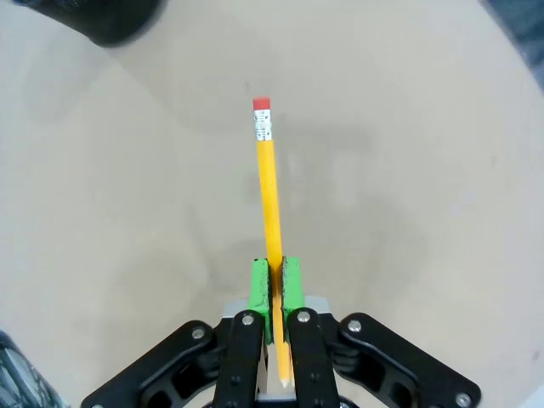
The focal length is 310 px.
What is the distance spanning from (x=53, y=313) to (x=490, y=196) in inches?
16.18

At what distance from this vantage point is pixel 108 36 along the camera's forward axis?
182 mm

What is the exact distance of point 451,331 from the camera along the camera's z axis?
8.80 inches

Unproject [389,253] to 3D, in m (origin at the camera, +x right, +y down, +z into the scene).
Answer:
(0.086, 0.032, 0.214)

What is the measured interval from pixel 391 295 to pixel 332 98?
0.15 meters

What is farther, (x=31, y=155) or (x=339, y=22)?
(x=31, y=155)

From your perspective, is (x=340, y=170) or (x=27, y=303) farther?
(x=27, y=303)

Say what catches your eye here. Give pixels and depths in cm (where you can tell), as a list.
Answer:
- skinny orange pencil [266,187]
- blurred pen holder [111,21]: 16.4 cm

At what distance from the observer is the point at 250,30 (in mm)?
189

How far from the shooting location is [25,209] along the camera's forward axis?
0.22m

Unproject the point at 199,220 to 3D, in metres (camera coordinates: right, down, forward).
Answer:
(-0.052, 0.007, 0.216)

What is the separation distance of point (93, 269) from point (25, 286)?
0.11 m

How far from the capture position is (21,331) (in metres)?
0.25

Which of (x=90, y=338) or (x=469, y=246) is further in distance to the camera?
(x=90, y=338)

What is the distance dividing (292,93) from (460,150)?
13.1 cm

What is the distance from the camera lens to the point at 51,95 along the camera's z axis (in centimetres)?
20.3

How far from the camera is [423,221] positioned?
20.9 centimetres

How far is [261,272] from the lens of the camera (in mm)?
134
